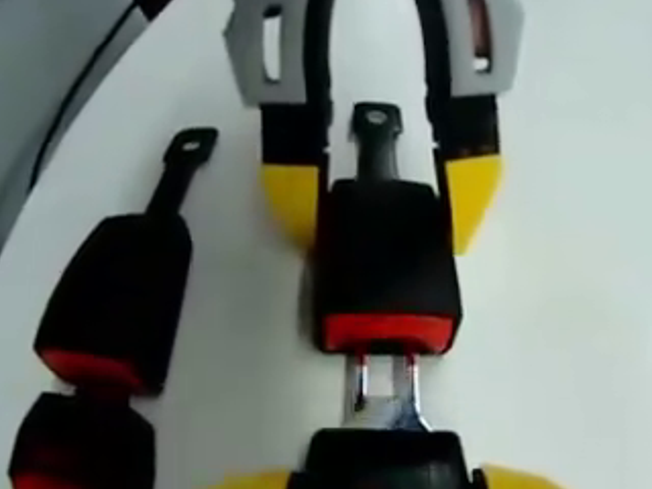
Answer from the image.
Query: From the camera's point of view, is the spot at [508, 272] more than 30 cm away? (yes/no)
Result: No.
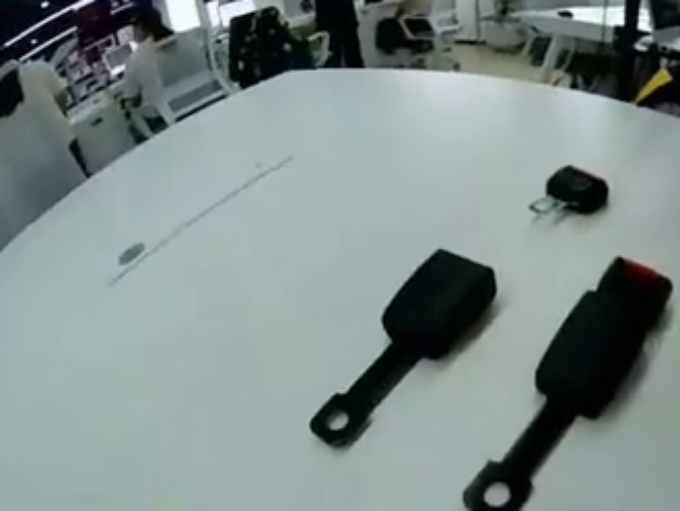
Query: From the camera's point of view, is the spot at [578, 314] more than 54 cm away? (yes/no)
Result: No.
